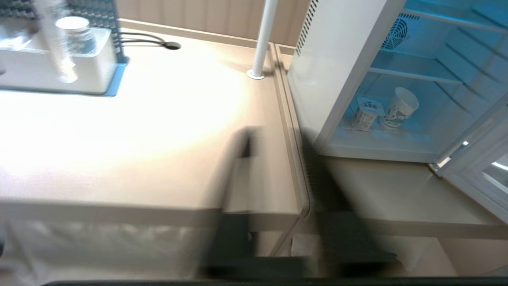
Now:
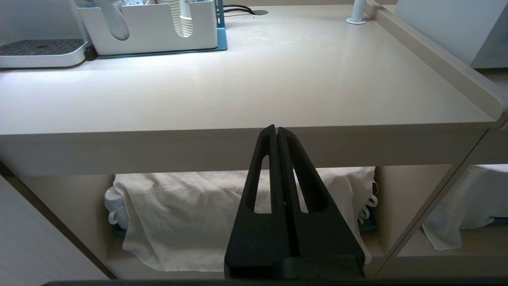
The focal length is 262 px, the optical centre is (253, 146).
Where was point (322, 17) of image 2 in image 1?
[228, 64]
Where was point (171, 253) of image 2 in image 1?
[53, 270]
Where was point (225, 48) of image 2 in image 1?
[114, 94]
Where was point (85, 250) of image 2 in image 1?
out of view
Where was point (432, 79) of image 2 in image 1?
[280, 160]
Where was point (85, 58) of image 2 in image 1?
out of view
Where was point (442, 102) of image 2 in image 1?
[271, 189]
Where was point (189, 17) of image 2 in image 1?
[75, 64]
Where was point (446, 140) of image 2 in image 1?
[267, 221]
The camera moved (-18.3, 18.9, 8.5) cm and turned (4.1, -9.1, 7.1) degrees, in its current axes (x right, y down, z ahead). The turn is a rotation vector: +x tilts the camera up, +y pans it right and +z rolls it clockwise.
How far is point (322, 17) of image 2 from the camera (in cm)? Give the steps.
Same point in image 1: (228, 64)
Lens distortion: small
With the camera's turn undone = (228, 64) rotated by (-4.1, 9.1, -7.1) degrees = (261, 86)
Disparity in y = 86 - 17 = 69 px
Pixels from centre = 86 - 146 = -60 px
Depth = (focal length · move down - pixels from centre · move ahead) / disparity = (262 · 18.9 - (-60) · 8.5) / 69 = (4951.8 - (-510)) / 69 = 5461.8 / 69 = 79.2 cm
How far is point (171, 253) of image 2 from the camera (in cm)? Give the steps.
Same point in image 1: (53, 270)
Lens distortion: small
With the camera's turn undone = (53, 270) rotated by (-4.1, 9.1, -7.1) degrees = (122, 301)
Disparity in x = 122 - 171 = -49 px
Pixels from centre = 122 - 253 = -131 px
Depth = (focal length · move right - pixels from centre · move ahead) / disparity = (262 · (-18.3) - (-131) · 8.5) / (-49) = (-4794.6 - (-1113.5)) / (-49) = -3681.1 / (-49) = 75.1 cm
